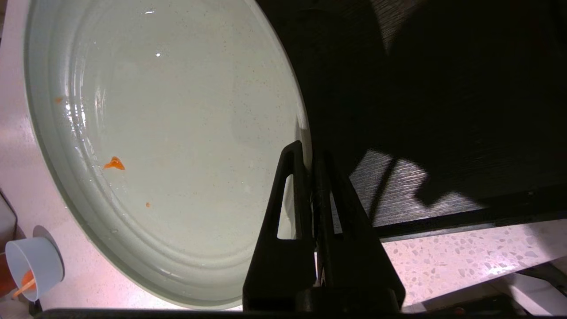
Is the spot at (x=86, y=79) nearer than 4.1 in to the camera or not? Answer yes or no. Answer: No
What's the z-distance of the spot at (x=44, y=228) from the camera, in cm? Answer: 55.8 cm
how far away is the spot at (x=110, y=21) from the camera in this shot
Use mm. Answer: 162 mm
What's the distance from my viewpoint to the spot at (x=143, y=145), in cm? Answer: 18.7 cm
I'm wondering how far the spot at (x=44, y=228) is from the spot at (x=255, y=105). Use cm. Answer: 63.5 cm
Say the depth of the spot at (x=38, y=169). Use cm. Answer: 51.4 cm
